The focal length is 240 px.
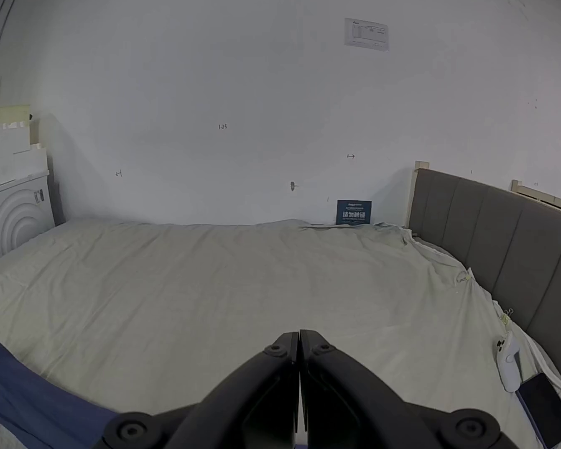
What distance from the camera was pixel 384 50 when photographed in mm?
887

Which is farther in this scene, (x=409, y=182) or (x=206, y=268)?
(x=409, y=182)

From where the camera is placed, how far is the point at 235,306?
53.4 centimetres

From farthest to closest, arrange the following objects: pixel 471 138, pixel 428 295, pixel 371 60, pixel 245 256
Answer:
pixel 471 138 > pixel 371 60 > pixel 245 256 > pixel 428 295

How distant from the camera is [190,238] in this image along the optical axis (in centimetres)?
93.9

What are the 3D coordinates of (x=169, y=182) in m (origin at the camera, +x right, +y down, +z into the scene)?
(-0.580, -0.218, 1.150)

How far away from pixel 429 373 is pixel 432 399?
59mm

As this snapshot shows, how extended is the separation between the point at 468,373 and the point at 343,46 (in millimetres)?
1290

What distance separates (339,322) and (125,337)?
1.544 feet

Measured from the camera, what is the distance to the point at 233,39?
2.998ft

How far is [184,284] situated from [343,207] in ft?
2.72

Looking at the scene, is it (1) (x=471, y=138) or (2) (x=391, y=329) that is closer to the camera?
(2) (x=391, y=329)

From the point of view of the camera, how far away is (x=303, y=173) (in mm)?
1113

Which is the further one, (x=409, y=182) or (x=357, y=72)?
(x=409, y=182)

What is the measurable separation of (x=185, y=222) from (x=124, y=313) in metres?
0.78

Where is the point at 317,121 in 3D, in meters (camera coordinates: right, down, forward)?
(0.164, -0.480, 1.031)

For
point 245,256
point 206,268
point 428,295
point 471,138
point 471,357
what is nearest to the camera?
point 471,357

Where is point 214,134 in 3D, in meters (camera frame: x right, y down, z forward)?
(-0.322, -0.431, 1.070)

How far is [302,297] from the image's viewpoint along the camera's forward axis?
22.18 inches

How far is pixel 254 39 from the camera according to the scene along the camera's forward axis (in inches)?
35.89

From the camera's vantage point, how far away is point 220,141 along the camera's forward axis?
3.542 ft

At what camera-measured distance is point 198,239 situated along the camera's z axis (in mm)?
928

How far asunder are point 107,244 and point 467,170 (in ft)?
6.04
